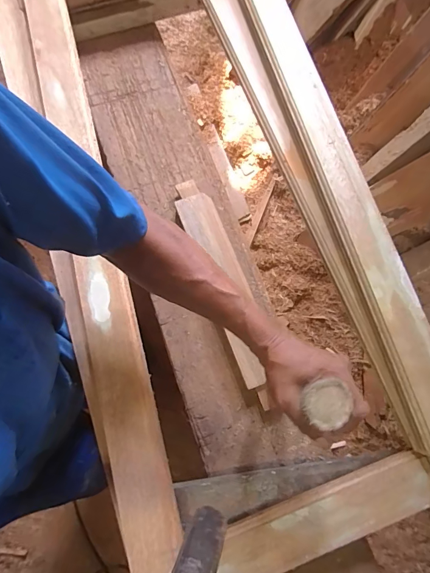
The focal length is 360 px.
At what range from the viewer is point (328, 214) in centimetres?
58.9

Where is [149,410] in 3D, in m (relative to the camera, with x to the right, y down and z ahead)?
(-0.089, 0.176, 0.501)

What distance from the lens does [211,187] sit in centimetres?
71.2

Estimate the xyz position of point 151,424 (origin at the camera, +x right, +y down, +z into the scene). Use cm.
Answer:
(-8.6, 19.3, 49.3)

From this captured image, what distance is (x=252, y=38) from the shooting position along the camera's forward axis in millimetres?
718

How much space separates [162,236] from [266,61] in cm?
48.3

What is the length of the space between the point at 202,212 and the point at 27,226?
1.285 ft

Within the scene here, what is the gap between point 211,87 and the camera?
1.453 metres

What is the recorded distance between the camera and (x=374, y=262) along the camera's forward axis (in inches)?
21.80

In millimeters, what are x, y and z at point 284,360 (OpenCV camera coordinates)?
(75, 80, 373)

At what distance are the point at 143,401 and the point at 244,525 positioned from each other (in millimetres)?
221

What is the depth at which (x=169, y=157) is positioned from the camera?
73.3 cm

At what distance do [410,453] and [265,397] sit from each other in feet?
0.740

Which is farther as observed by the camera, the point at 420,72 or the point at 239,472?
the point at 420,72

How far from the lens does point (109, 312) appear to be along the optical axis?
1.765ft

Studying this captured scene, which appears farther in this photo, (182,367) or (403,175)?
(403,175)

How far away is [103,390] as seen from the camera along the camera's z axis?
0.503 metres

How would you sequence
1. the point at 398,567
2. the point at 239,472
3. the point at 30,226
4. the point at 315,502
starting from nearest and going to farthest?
the point at 30,226 → the point at 315,502 → the point at 239,472 → the point at 398,567

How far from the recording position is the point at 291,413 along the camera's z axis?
363mm

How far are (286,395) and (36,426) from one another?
30.6 centimetres

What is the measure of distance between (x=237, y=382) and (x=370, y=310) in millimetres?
246

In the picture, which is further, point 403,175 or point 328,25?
point 328,25

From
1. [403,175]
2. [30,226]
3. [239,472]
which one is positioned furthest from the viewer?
[403,175]
